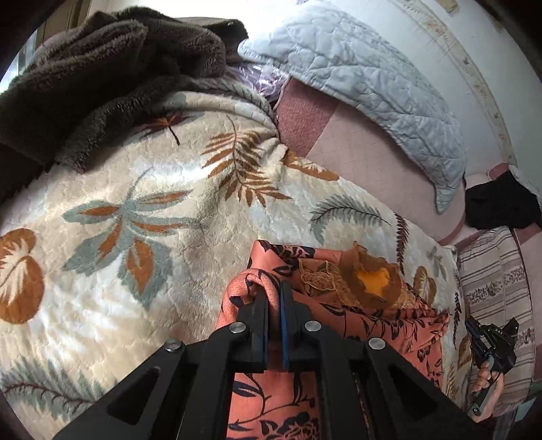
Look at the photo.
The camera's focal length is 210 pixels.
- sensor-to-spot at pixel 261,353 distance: 67 mm.
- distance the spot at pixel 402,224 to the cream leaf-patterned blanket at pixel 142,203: 561 mm.
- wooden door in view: No.
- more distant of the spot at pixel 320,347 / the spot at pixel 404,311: The spot at pixel 404,311.
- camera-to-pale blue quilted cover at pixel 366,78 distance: 241 mm.
